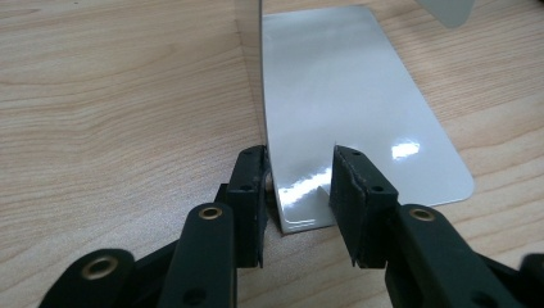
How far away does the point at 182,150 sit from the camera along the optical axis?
122mm

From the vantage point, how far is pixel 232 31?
0.166 metres

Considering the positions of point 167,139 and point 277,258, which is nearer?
point 277,258

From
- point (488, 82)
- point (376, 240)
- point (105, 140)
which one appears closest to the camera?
point (376, 240)

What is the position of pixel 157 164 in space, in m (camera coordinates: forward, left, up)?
(0.118, 0.049, -0.004)

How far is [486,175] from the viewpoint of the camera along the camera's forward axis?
4.74 inches

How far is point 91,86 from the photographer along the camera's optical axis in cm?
13.9

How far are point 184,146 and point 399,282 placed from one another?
96mm

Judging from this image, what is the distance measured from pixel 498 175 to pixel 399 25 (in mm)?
108

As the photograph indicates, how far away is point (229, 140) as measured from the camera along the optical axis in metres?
0.125

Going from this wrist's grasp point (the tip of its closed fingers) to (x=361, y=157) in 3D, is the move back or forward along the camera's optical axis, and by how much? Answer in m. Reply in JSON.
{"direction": "back", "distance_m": 0.025}

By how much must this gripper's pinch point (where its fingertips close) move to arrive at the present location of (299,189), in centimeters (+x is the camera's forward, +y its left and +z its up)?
(0.1, -0.2, -0.7)

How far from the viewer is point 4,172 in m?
0.113

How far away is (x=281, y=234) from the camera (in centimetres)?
10.4

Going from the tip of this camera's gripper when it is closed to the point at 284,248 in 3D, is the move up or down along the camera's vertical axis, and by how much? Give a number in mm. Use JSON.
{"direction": "down", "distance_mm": 27}

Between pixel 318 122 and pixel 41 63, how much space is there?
14.9 centimetres

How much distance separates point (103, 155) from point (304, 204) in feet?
0.289

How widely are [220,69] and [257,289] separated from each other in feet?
0.356

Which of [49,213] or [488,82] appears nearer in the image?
[49,213]

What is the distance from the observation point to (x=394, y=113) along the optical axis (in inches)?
5.38

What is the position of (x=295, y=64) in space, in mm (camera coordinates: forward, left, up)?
(152, -13, 49)

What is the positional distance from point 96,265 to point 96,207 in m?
0.061

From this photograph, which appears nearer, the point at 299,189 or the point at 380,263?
the point at 380,263

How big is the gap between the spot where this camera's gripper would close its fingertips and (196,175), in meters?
0.041

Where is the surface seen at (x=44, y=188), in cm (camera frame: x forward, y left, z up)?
(11.1, 9.1, -1.3)

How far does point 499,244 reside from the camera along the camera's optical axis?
0.105 metres

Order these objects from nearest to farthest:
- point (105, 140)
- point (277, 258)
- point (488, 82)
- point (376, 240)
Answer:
point (376, 240) → point (277, 258) → point (105, 140) → point (488, 82)
